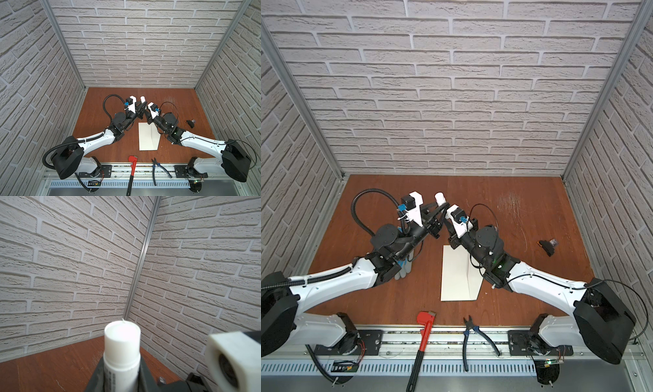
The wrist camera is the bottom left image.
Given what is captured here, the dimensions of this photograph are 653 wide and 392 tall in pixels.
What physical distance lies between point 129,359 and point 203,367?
2.261ft

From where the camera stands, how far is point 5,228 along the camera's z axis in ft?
1.018

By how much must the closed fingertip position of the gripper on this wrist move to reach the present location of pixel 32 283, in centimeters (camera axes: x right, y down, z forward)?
(-36.8, -9.1, 30.1)

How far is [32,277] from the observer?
1.278 ft

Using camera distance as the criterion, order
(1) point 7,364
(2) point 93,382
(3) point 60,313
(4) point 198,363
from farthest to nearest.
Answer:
(4) point 198,363 > (3) point 60,313 > (1) point 7,364 > (2) point 93,382

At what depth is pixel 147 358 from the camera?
0.635m

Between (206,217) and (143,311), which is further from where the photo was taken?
(143,311)

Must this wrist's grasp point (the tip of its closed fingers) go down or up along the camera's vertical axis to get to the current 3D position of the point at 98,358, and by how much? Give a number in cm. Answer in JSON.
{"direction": "down", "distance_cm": 23.7}

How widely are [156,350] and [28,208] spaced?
0.860m

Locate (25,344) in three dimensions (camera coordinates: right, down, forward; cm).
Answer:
(-44.1, 19.8, 42.1)

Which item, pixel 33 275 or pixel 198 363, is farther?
pixel 198 363

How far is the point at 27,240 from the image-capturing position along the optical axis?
353 mm

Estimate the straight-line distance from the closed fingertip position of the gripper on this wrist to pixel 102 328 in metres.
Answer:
0.691

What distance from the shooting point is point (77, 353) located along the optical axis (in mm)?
496

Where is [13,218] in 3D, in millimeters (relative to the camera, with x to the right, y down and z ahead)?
(-359, -217, 318)

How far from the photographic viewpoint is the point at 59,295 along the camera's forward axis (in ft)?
1.573

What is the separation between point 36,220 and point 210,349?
1.769 feet

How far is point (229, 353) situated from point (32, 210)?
0.548 meters

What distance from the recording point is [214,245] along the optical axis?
0.563 metres

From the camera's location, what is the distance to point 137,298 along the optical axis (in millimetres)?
826

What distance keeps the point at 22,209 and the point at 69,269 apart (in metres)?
0.217

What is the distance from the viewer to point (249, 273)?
491 millimetres

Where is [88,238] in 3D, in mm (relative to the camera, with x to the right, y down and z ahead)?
(-195, -237, 505)

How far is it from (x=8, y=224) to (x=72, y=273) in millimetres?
233

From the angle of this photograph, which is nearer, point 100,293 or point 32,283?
point 32,283

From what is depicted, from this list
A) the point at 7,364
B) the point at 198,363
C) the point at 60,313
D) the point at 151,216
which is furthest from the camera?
the point at 151,216

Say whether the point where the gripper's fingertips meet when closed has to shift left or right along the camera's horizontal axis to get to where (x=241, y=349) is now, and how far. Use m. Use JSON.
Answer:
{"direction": "right", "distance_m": 0.072}
